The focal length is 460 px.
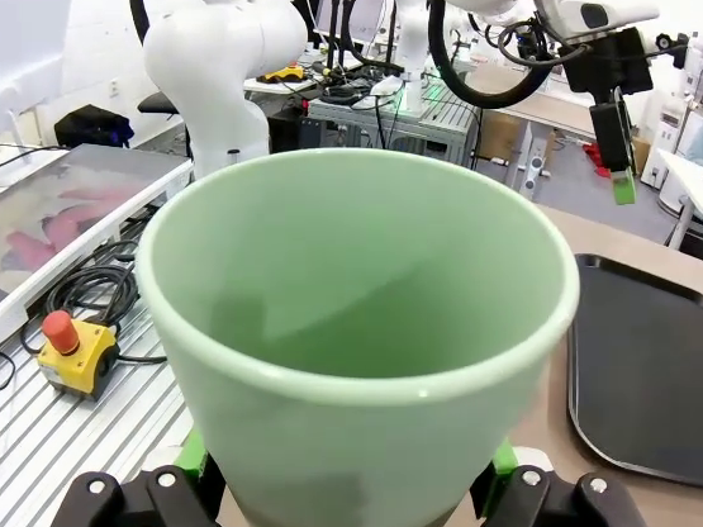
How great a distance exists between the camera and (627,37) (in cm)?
33.8

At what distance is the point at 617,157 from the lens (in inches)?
14.22

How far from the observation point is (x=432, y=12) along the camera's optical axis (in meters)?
0.526

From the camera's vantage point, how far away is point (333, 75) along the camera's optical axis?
184.9cm

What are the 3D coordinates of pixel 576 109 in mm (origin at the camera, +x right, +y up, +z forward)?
(888, 611, 1575)

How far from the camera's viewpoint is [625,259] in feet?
1.957

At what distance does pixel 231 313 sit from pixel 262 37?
51.5 cm

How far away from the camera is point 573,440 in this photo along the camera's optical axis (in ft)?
1.079

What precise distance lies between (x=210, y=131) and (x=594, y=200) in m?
3.275

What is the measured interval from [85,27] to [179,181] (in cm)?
220.7

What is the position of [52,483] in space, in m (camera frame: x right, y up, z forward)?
(-0.319, -0.232, 0.369)

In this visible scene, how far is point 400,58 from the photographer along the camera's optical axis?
4.939ft

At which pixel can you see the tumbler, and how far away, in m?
(359, 342), 0.138 m

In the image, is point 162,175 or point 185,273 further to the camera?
point 162,175

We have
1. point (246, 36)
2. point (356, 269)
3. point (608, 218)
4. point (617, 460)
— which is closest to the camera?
point (356, 269)

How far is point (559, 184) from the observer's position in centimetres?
326.3

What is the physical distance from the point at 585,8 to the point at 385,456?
42.1 centimetres

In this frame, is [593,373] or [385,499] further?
[593,373]
